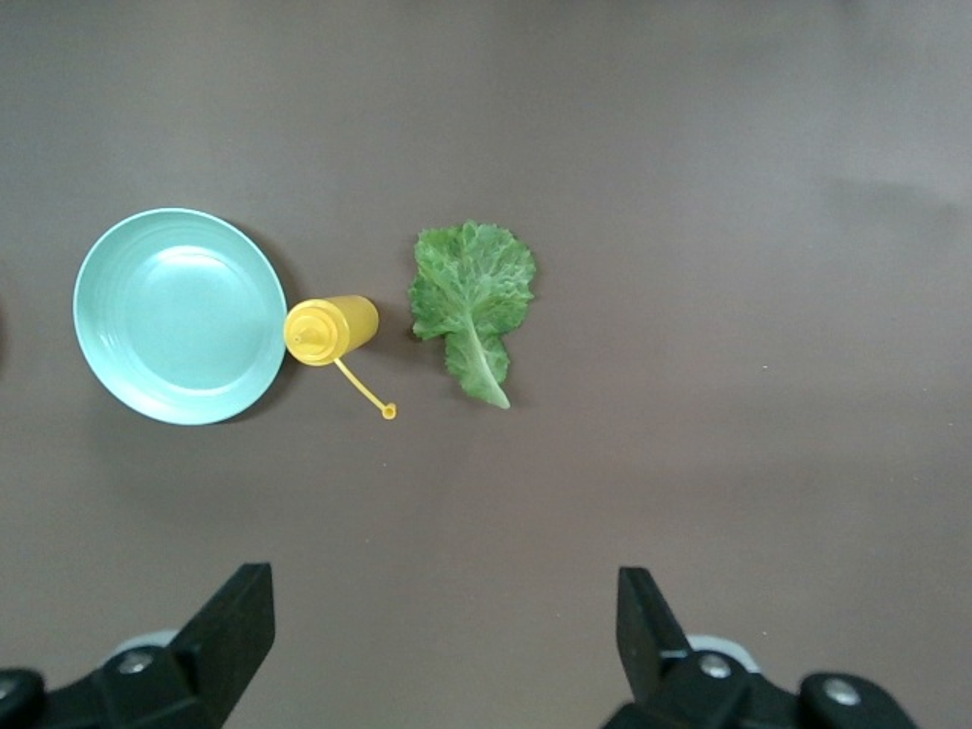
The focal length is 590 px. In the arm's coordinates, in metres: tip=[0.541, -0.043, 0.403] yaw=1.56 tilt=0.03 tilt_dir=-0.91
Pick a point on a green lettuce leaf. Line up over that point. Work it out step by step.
Green lettuce leaf: pixel (471, 295)
Where the gripper would land: (482, 379)
Error right in the picture ≈ -0.010 m
Error up in the picture ≈ 0.075 m
Picture right, in the arm's axes = (cos(yaw), sin(yaw)) = (cos(1.56), sin(1.56)) = (0.011, 1.000)
Picture up, in the arm's axes = (-sin(yaw), cos(yaw)) = (-1.000, 0.011)
Move = error right × picture right + error up × picture up = -0.010 × (0.011, 1.000) + 0.075 × (-1.000, 0.011) = (-0.075, -0.009) m
New position = tip + move = (0.541, -0.043) + (-0.075, -0.009) = (0.466, -0.052) m
Distance to move = √((-0.075)² + (-0.009)²) = 0.076 m
Lined up already (within 0.02 m)? 0.076 ≥ 0.02, so no
